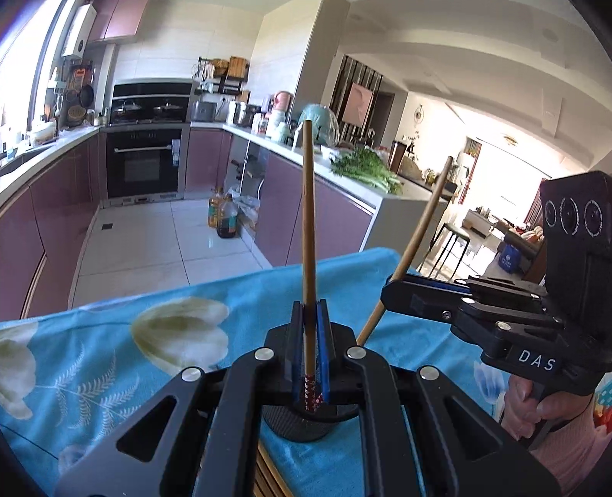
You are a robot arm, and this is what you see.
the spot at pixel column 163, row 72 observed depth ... 1591 mm
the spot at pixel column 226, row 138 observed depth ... 1899 mm
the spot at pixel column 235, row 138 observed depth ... 1735 mm
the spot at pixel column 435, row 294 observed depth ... 118 mm
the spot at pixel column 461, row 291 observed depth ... 137 mm
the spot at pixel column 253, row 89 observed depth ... 2056 mm
